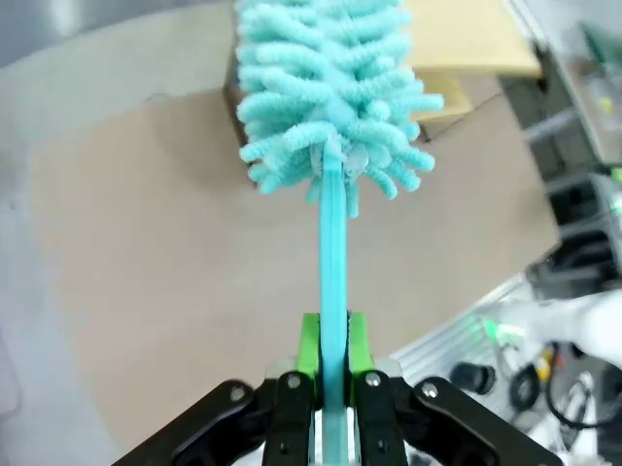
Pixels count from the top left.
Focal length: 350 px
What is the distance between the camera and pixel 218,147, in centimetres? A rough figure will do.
~60 centimetres
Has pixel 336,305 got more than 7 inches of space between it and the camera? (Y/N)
N
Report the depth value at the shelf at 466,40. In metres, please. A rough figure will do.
~0.37 metres
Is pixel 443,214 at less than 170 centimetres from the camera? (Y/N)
Y
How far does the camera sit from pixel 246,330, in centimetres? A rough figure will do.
~57 centimetres
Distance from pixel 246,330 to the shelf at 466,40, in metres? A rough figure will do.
~0.55 metres
